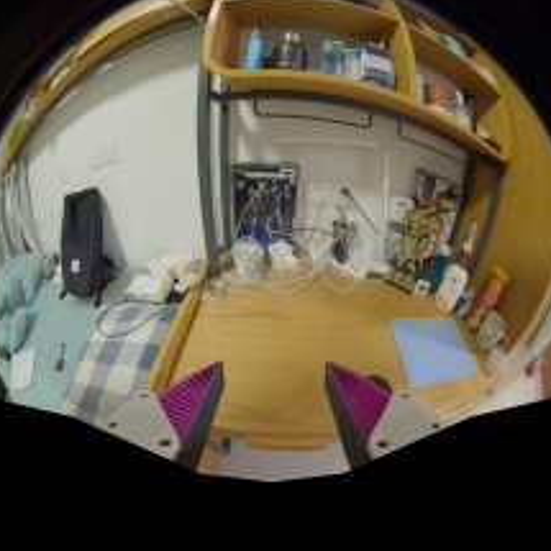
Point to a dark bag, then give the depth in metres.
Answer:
(85, 242), 0.683 metres

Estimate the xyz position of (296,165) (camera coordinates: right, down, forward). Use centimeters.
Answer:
(6.1, -32.3, 60.0)

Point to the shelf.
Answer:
(319, 85)

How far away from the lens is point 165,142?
606mm

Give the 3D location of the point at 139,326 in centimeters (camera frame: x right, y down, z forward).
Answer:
(-36.9, 13.8, 51.8)

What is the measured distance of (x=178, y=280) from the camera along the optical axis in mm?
783

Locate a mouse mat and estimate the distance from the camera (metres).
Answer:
(436, 354), 0.432 metres

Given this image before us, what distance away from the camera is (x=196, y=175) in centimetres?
69.0

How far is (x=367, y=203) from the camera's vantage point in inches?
27.63

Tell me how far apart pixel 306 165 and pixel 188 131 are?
1.349 feet

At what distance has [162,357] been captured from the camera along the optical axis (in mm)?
381

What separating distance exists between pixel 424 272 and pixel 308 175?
1.726 feet

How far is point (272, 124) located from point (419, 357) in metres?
0.77

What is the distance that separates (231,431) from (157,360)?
198 millimetres

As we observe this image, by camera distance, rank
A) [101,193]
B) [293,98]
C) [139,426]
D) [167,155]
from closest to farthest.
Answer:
[139,426]
[293,98]
[167,155]
[101,193]

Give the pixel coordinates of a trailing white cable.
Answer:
[288, 285]

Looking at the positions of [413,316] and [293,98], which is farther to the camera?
[413,316]

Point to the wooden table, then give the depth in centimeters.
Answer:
(280, 352), 46.2 centimeters

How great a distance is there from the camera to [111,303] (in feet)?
2.35

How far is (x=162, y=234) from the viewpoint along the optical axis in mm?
831

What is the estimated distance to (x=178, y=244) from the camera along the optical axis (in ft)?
2.81

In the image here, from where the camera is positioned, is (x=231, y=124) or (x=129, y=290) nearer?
(x=231, y=124)
